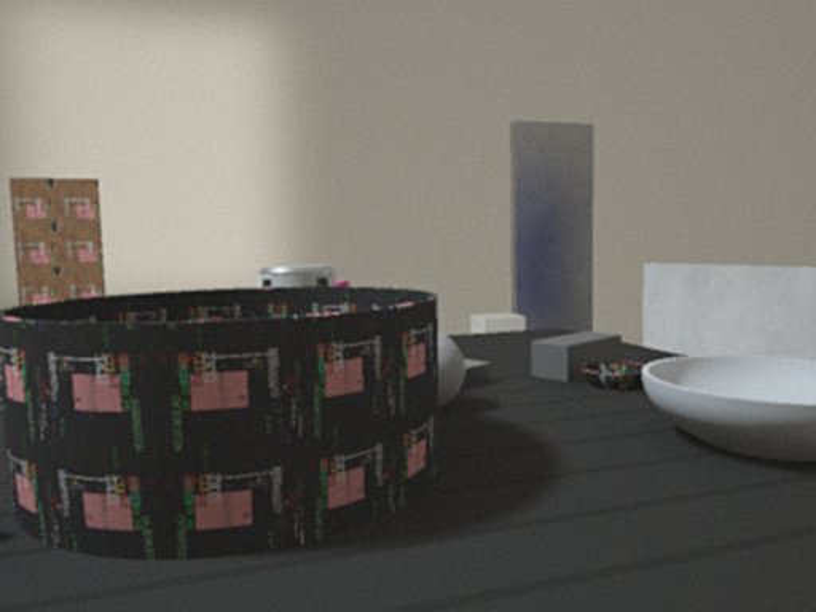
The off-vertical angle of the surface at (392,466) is 2 deg.
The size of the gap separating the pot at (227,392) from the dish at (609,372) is 0.214 m.
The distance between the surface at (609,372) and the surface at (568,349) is 0.052 m.
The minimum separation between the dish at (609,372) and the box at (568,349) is 0.008 m.
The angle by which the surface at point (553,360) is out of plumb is 0 deg.
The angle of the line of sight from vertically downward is 85 deg.
